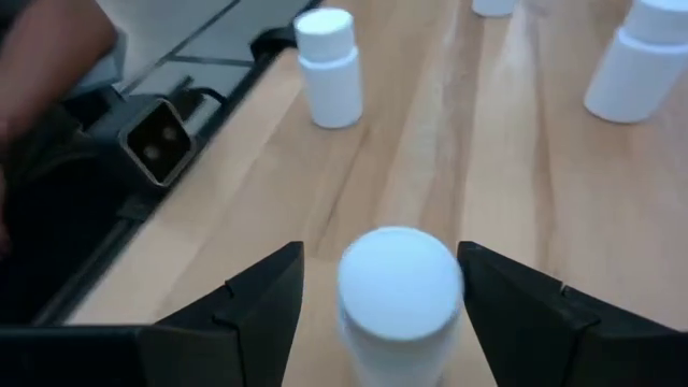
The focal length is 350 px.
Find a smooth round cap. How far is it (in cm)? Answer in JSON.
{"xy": [324, 26], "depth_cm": 20.8}
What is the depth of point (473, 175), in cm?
21.2
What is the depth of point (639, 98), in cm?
21.3
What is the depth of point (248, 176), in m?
0.231
